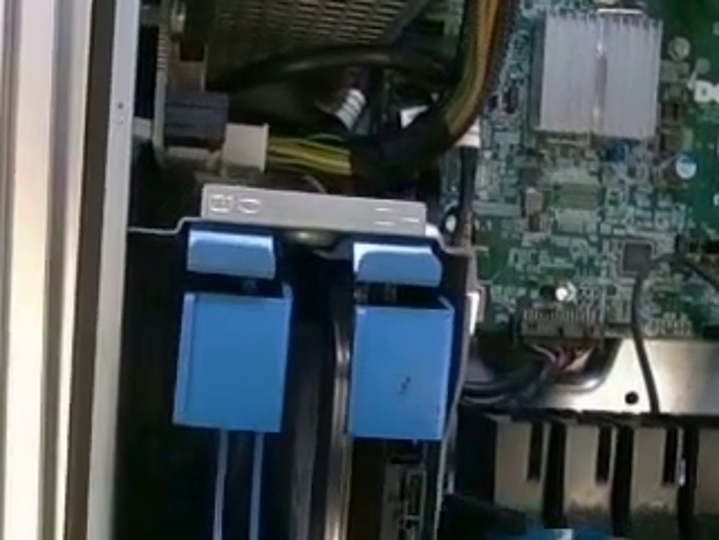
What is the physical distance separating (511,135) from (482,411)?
0.362 ft

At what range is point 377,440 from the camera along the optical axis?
0.181 m

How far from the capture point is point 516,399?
30.9 cm

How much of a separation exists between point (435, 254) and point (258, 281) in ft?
0.120

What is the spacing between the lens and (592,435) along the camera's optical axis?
9.97 inches

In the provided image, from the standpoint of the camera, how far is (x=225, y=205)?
17.0cm

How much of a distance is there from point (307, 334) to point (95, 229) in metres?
0.058

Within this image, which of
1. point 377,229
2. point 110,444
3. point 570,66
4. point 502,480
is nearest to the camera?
point 110,444

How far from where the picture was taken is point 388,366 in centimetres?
17.7

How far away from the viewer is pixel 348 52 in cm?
22.8

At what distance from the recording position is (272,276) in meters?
0.168

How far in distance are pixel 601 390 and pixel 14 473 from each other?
0.745 feet

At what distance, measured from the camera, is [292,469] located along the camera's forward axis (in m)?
0.202

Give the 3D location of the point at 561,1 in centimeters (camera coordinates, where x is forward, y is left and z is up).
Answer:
(32.8, -7.3, 9.7)

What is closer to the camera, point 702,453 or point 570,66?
point 702,453

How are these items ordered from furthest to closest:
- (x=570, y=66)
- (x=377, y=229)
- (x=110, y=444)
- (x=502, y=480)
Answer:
(x=570, y=66) > (x=502, y=480) > (x=377, y=229) > (x=110, y=444)

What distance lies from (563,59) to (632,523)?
0.159m

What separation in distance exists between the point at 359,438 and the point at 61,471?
187 mm

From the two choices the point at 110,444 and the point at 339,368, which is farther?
the point at 339,368

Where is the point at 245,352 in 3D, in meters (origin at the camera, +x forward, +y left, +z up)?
(0.171, 0.022, -0.016)

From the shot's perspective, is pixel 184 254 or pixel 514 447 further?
pixel 514 447

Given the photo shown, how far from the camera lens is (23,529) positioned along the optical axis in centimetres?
32.0

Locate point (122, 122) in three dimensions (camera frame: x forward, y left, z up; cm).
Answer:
(15.4, 4.2, 2.6)
